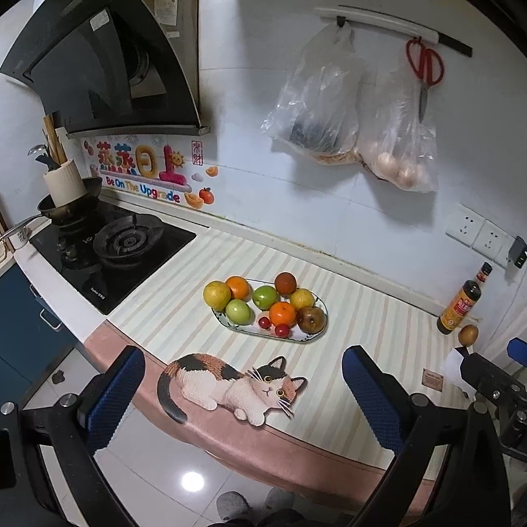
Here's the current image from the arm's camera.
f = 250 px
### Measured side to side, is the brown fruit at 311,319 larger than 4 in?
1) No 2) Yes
1

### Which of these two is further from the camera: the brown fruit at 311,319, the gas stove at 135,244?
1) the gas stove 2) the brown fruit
1

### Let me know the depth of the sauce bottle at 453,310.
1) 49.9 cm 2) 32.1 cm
1

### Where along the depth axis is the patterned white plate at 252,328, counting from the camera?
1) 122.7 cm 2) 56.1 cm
2

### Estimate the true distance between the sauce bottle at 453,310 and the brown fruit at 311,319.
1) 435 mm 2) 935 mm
1

